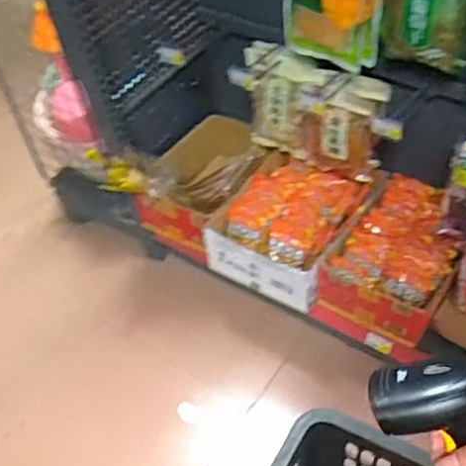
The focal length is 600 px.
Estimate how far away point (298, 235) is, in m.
1.412
